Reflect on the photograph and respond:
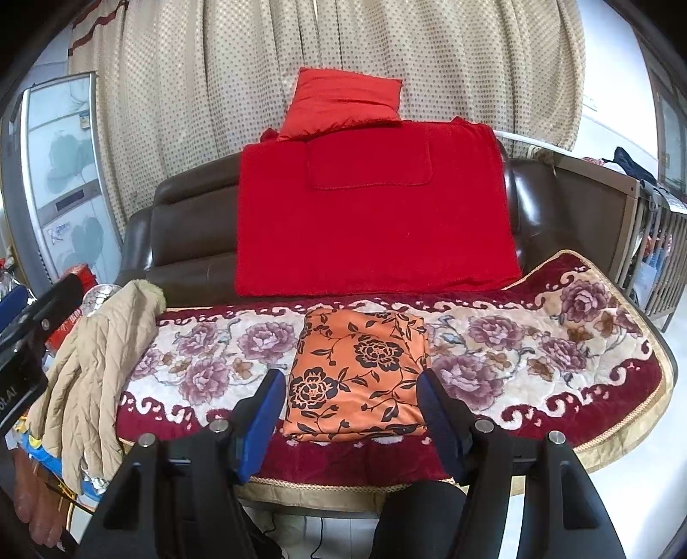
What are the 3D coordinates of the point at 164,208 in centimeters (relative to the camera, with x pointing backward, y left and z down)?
(-80.9, 72.9, -37.2)

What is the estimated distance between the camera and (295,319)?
2.060ft

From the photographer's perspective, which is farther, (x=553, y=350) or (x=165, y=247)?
(x=165, y=247)

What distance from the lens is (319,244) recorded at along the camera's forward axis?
0.745 m

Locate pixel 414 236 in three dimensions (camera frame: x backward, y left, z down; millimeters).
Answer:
(-707, -187, -185)

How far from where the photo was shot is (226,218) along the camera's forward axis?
30.54 inches

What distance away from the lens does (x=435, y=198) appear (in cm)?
69.6

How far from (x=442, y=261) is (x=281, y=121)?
0.793m

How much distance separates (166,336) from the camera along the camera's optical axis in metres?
0.635

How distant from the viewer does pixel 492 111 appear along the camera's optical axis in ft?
2.455

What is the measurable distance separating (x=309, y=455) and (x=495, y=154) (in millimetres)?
941

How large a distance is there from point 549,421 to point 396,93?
3.690 ft

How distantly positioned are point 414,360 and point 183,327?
0.648 metres

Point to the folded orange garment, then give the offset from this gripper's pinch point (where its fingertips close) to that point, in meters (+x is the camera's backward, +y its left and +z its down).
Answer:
[359,373], offset (-0.256, -0.015, 0.070)

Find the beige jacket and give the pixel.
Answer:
(98, 357)

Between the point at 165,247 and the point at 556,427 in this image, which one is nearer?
the point at 556,427

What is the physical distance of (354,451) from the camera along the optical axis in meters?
0.345

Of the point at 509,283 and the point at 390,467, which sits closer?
the point at 390,467

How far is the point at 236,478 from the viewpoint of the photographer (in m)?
0.062

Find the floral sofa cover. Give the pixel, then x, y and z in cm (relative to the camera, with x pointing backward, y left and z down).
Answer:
(536, 357), at (-43.6, -39.0, 11.2)
